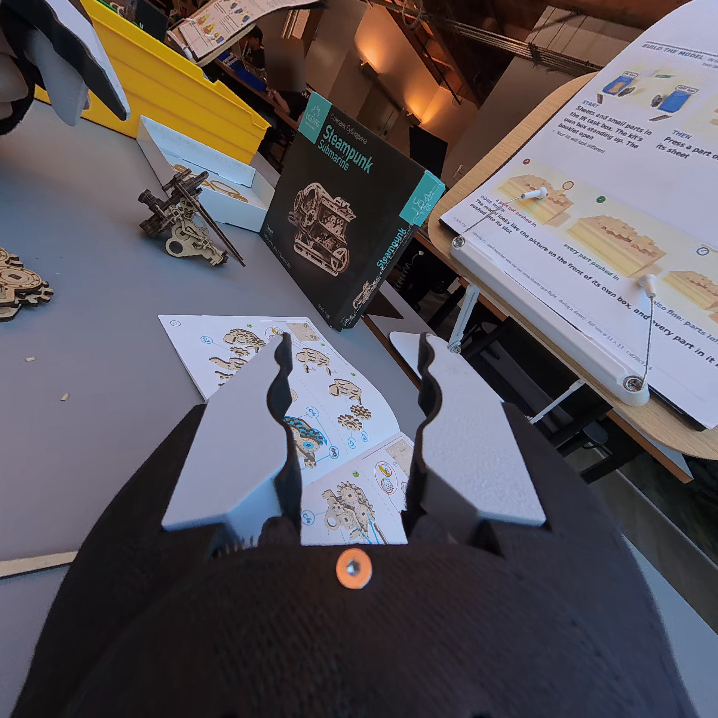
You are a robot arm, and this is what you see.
How far apart, point to point, are the open white instruction booklet located at (310,388) and the spot at (285,476)? Round it.
=> 0.16 metres or so.
Tell me which of the spot at (285,476) and the open white instruction booklet located at (310,388) sits nearer to the lens.
=> Going with the spot at (285,476).
Compute the depth of the yellow plastic bin located at (175,93) in camera coordinates. Round it.
=> About 0.40 metres.
Where along the depth axis is the half-built wooden model assembly located at (182,225), counting from the camera? Round it.
=> About 0.26 metres.
From where this photo was taken, how far away is the spot at (135,432)? Round it.
=> Close to 0.15 metres.
Need the farther of the spot at (188,304) and the spot at (421,8) from the camera.
=> The spot at (421,8) is further away.
